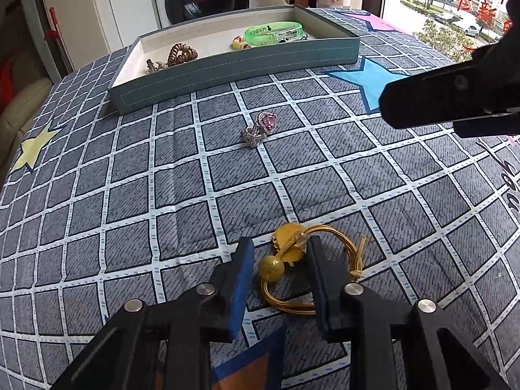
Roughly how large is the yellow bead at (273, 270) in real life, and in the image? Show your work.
Actual span ≈ 1.3 cm
Edge pixels: (259, 261), (282, 276)
Span in pixels = √((282 − 259)² + (276 − 261)²) = 27 px
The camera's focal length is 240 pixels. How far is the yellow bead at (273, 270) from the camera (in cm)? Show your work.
Distance from the camera = focal length × actual span / span in pixels = 240 × 1.3 / 27 = 11.6 cm
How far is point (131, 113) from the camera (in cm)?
21.8
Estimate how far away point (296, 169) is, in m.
0.16
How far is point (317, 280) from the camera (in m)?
0.09
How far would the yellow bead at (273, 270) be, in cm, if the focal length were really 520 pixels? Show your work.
Distance from the camera = focal length × actual span / span in pixels = 520 × 1.3 / 27 = 25.0 cm
